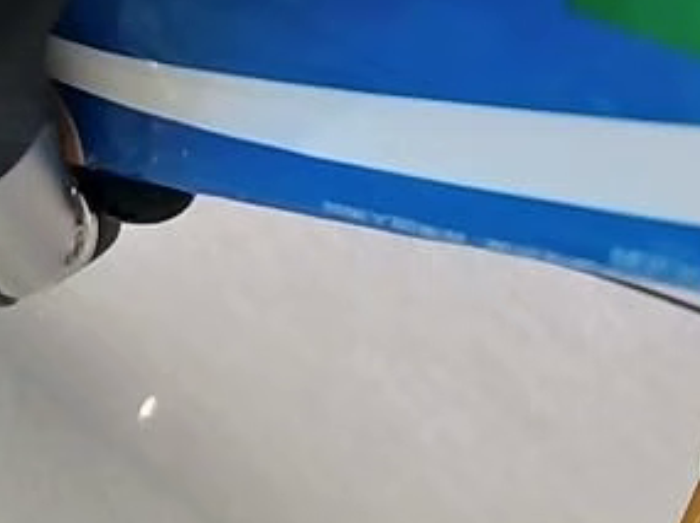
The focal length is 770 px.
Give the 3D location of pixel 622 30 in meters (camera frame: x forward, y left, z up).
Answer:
(0.097, -0.031, 0.027)

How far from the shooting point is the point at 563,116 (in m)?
0.103

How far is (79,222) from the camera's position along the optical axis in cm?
11.8

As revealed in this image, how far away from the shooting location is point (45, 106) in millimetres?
96

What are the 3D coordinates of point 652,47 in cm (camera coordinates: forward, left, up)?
(9.6, -3.4, 2.5)

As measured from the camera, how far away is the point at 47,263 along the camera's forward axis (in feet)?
0.391

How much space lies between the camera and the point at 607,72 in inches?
3.91

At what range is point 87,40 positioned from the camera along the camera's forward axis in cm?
9.7

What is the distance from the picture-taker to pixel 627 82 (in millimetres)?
99

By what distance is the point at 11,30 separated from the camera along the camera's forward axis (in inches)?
3.13

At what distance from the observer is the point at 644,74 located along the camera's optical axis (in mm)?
98

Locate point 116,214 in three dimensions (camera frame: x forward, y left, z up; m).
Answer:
(0.128, 0.040, 0.008)
